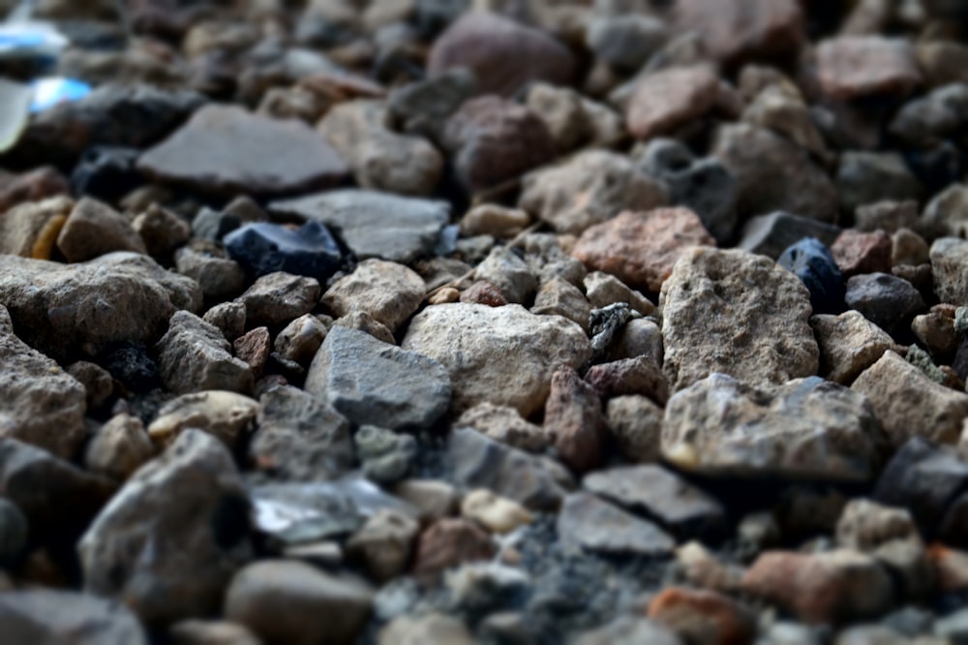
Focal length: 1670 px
The reddish rock at (822, 584) and the blue object at (285, 250): which one is nearer to the camera? -> the reddish rock
I'd like to know how much farther the spot at (794, 198) is than the spot at (305, 415) from where the camera is. -> about 4.4in
Tell me if the rock at (772, 430) is farther away than the brown rock at (642, 245). Answer yes or no. -> no
From where this photo was taken, how far away is the spot at (326, 384)? -> about 13.7in
How far is the spot at (174, 230) from where the picture was taken? -> about 16.4in
